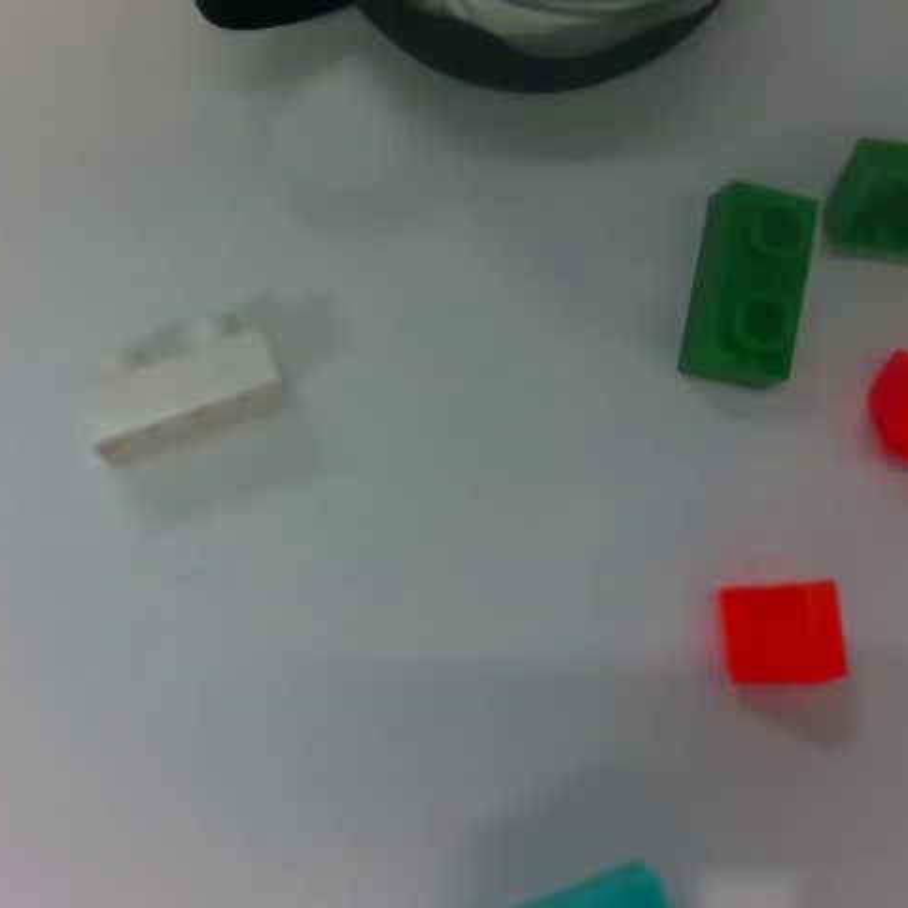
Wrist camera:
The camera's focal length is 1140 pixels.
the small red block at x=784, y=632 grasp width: 0.020 m
